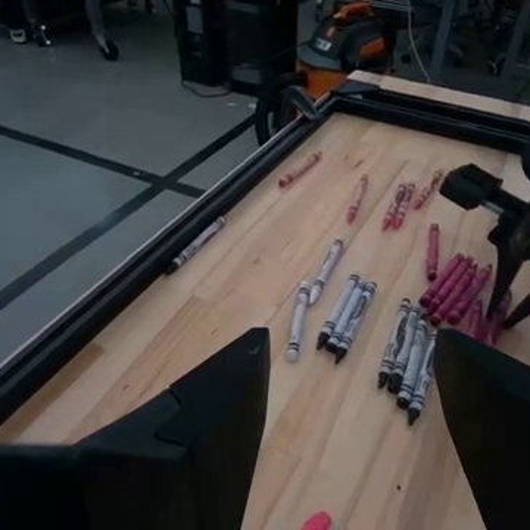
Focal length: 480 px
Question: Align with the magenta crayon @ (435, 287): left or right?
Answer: right

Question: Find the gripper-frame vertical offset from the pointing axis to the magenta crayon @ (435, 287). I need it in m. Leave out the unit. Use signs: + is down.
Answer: 0.100

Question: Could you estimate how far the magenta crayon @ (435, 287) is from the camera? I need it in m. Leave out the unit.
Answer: 0.412

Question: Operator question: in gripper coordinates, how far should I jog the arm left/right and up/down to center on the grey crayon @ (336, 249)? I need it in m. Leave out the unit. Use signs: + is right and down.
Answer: [0.005, 0.078]

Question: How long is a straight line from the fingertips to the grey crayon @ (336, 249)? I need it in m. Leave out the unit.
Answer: 0.336

